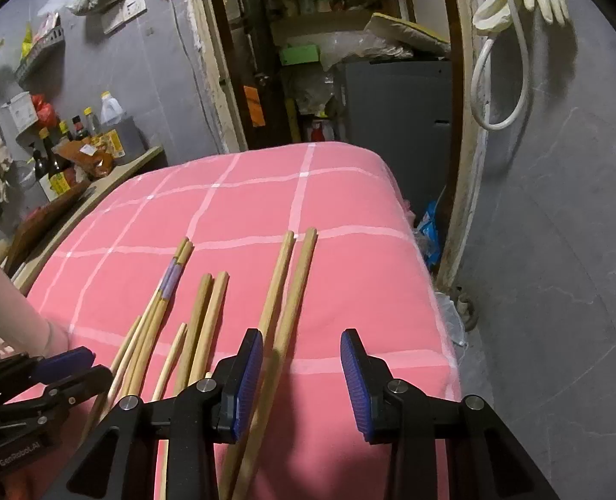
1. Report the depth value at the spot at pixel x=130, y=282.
Approximately 7.9 in
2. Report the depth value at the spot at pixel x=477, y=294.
Approximately 33.8 in
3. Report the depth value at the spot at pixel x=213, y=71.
Approximately 22.1 in
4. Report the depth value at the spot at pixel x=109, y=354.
Approximately 5.8 in
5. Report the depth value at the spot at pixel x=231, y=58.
Approximately 24.1 in
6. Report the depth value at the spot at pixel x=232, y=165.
Approximately 13.3 in
